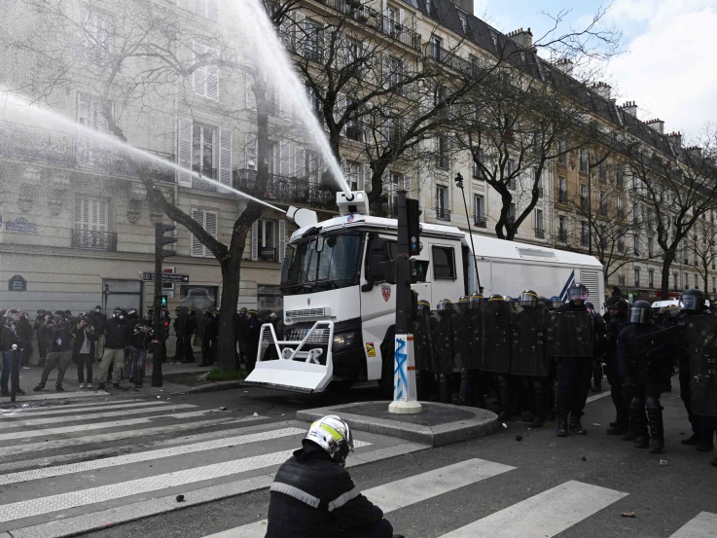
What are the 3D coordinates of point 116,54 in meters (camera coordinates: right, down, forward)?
(-5.11, -4.52, 12.93)

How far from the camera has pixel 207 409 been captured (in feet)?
35.5

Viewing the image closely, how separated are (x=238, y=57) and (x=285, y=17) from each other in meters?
1.68

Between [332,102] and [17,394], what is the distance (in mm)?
9626

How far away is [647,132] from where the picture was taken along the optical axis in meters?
46.5

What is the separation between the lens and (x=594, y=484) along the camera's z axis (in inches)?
221

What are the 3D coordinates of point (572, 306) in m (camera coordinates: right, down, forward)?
(3.00, 0.53, 8.48)

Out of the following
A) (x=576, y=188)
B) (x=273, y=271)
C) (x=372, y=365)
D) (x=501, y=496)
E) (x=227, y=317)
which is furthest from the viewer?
(x=576, y=188)

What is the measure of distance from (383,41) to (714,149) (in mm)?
21227

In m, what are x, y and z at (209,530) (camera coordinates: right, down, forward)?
(-1.09, 1.92, 4.48)

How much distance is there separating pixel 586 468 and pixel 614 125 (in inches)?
927

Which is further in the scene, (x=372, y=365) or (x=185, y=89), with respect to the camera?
(x=185, y=89)

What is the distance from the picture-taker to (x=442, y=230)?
461 inches

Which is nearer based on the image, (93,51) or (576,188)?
(93,51)

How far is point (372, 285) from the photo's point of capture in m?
10.2

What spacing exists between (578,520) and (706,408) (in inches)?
94.7

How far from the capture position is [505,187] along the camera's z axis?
21267 millimetres

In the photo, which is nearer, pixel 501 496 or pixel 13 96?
pixel 501 496

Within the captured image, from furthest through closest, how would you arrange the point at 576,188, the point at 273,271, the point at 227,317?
the point at 576,188 → the point at 273,271 → the point at 227,317

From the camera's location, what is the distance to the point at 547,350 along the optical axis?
8.31 meters

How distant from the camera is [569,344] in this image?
7876mm

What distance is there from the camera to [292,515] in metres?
2.82

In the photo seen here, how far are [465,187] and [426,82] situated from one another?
18.9 meters
